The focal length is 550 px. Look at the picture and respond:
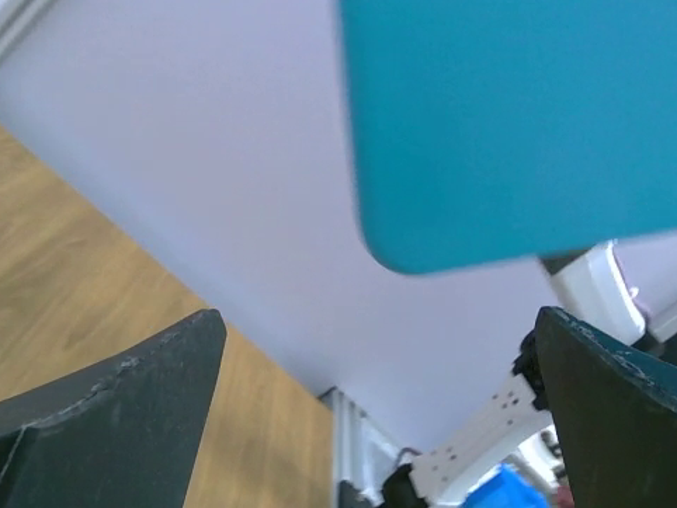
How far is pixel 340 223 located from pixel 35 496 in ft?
2.643

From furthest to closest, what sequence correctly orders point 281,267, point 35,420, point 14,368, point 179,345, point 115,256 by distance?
point 281,267 > point 115,256 > point 14,368 > point 179,345 > point 35,420

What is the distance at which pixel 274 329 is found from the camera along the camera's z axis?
0.944 meters

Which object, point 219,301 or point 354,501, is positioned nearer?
point 354,501

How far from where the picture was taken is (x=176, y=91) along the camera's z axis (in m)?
0.794

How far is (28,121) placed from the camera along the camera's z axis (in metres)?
0.806

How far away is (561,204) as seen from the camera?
173 millimetres

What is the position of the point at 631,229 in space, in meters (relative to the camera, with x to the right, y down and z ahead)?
(0.102, -0.009, 0.182)

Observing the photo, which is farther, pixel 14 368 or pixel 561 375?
pixel 14 368

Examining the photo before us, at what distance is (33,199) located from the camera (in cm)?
70.2

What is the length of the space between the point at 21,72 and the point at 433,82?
810 mm

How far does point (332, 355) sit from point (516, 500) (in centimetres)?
44.9

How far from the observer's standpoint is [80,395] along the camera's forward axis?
90mm

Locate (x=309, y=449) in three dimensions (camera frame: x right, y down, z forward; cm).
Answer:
(-4.2, 28.7, 81.1)

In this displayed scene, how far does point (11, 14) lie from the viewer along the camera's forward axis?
2.434 feet

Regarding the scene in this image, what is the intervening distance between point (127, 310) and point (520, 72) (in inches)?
25.22

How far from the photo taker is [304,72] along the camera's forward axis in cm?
78.5

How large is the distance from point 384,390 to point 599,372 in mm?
929

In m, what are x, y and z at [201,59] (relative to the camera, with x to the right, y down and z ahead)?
(-0.191, -0.273, 0.777)

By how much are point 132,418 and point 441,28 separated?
117 mm

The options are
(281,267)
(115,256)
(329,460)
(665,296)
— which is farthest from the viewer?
(665,296)

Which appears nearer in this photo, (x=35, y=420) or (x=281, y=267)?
(x=35, y=420)

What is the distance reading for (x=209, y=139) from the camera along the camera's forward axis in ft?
2.687
